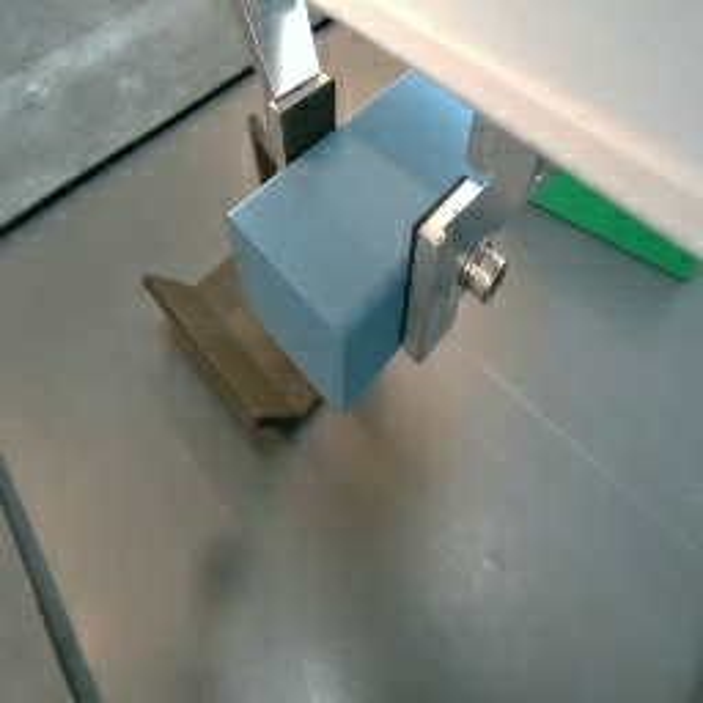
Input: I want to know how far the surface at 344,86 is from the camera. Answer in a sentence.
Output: The z-distance from the camera to the surface at 344,86 is 0.438 m.
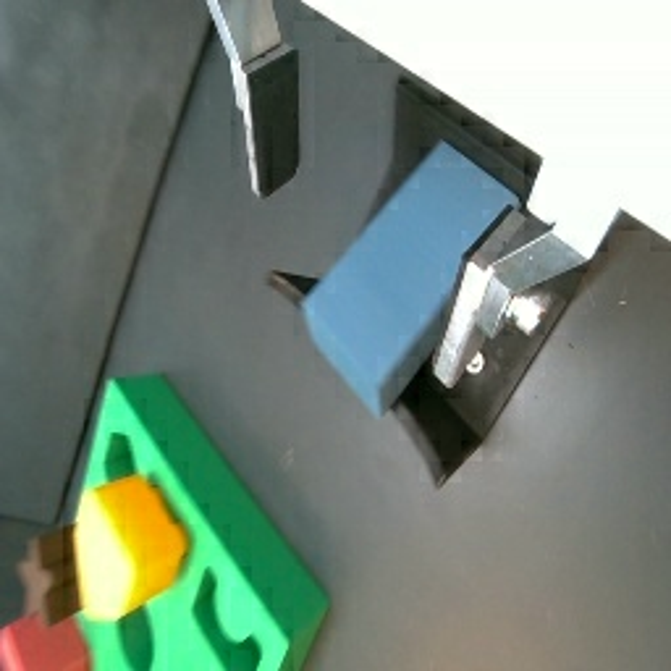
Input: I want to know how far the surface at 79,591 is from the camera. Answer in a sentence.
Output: The z-distance from the camera to the surface at 79,591 is 0.342 m.
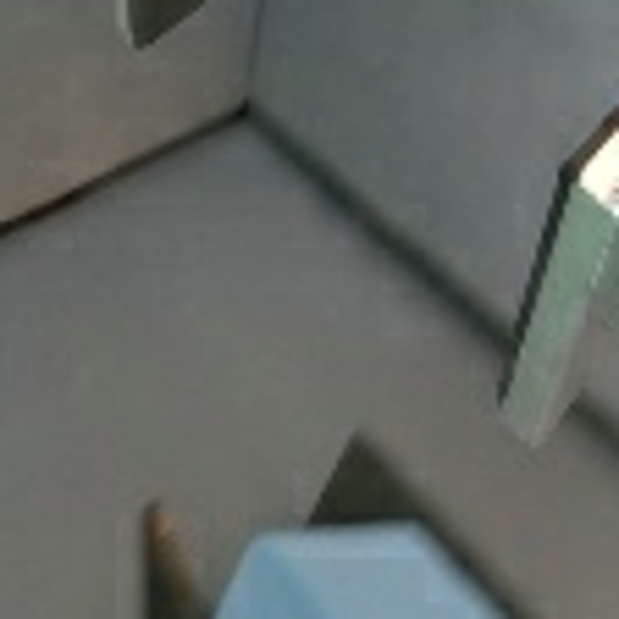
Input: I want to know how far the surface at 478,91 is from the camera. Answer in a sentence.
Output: The z-distance from the camera to the surface at 478,91 is 0.466 m.
